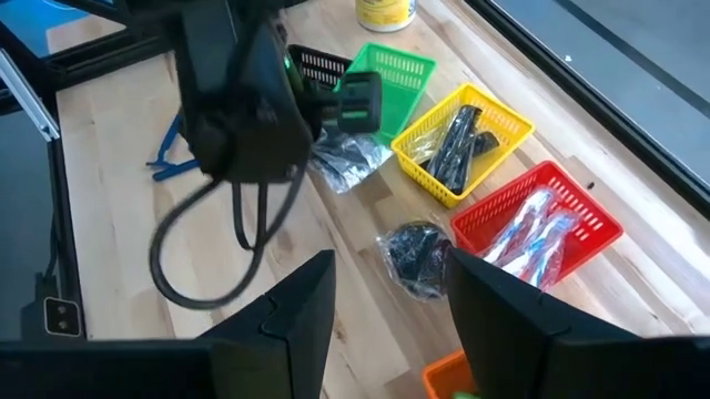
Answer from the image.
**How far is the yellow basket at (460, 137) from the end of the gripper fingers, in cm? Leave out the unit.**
40.2

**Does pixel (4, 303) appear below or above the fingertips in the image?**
below

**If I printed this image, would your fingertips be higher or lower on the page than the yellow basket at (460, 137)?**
lower

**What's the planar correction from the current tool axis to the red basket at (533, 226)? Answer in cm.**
right by 17.6 and down by 10.8

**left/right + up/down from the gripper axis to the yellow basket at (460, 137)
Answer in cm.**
right by 12.1 and down by 3.5

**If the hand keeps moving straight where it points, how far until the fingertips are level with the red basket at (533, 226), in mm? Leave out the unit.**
261

